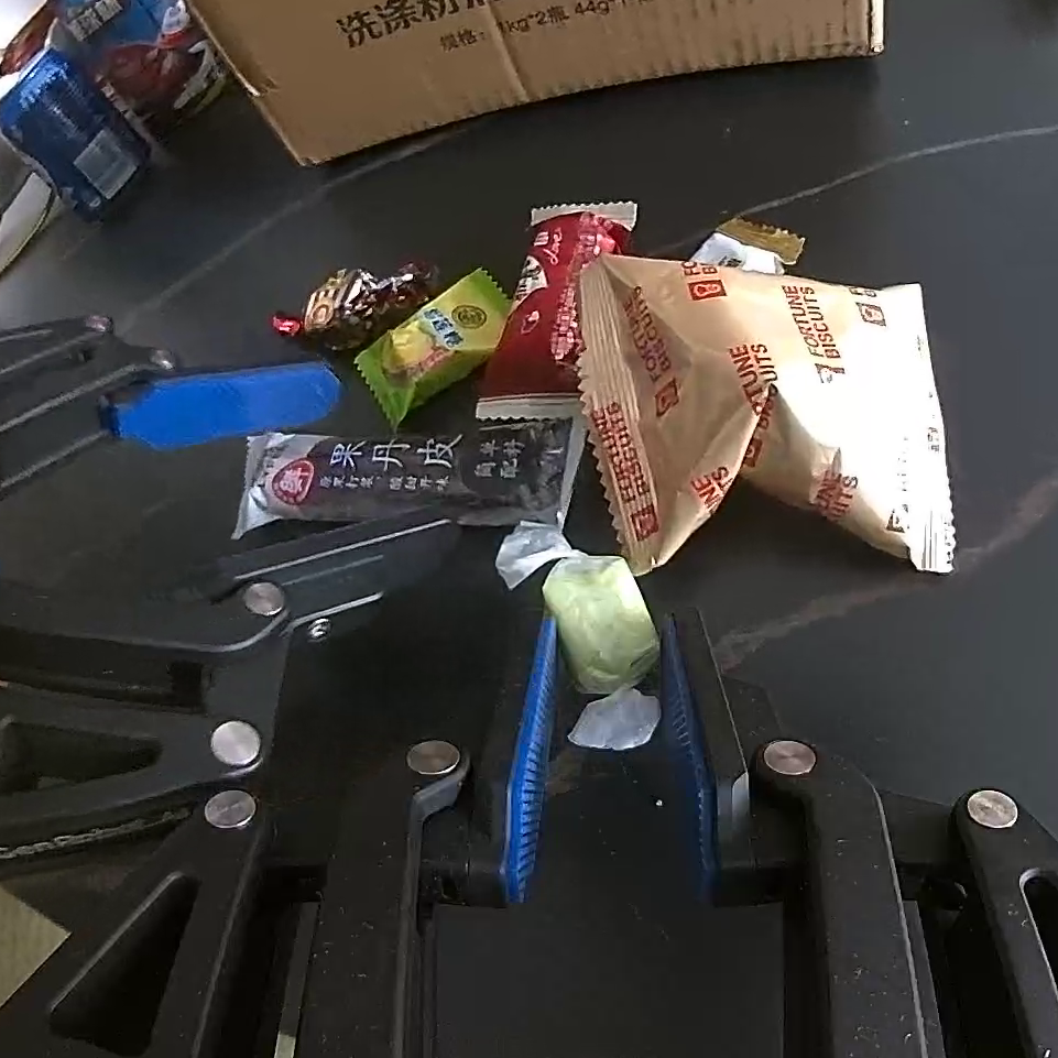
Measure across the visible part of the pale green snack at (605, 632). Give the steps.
Actual size: about 2.7 cm
Endpoints: (575, 555), (627, 685)
Size in the image = sqrt((627 - 575)^2 + (685 - 555)^2) = 140 px
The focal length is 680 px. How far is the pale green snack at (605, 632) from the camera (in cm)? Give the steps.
Distance from the camera = focal length * actual size / size in the image = 680 * 2.7 / 140 = 13.1 cm
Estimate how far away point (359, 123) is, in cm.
23.1
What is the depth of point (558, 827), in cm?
12.8
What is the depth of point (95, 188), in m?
0.297
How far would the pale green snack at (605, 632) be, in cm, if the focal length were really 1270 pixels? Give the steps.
Distance from the camera = focal length * actual size / size in the image = 1270 * 2.7 / 140 = 24.5 cm
